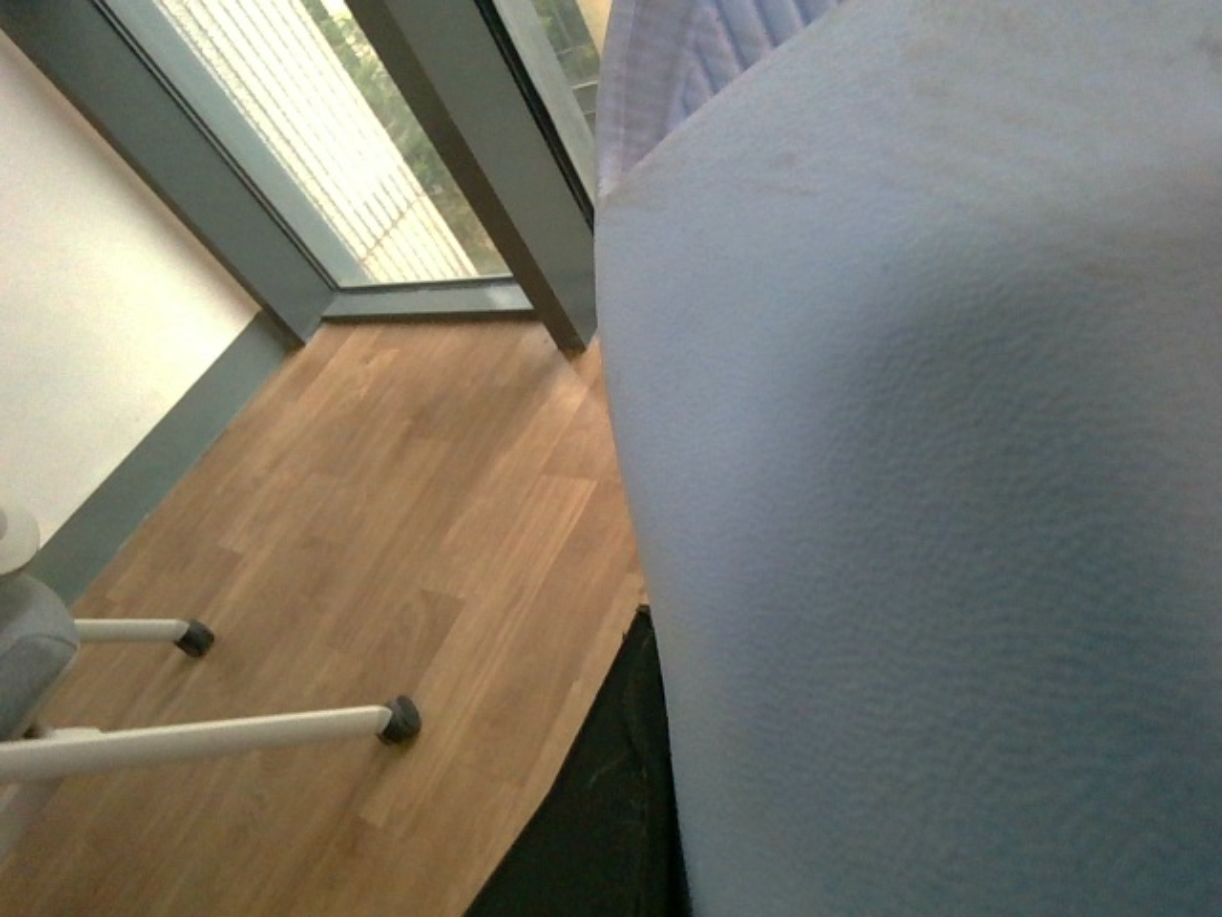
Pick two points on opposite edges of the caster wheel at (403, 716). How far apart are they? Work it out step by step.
Physical span: about 5.1 cm
Opposite edges: (396, 744), (408, 698)
Apparent span = sqrt((408 - 396)^2 + (744 - 698)^2) = 48 px
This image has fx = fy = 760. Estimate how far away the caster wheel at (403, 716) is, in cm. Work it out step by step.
Depth = focal length * physical span / apparent span = 760 * 5.1 / 48 = 80.7 cm
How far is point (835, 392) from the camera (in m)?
0.07
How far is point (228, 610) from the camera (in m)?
1.14
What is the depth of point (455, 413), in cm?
125.5
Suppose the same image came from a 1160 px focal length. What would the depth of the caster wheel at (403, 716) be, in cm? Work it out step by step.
Depth = focal length * physical span / apparent span = 1160 * 5.1 / 48 = 123.2 cm
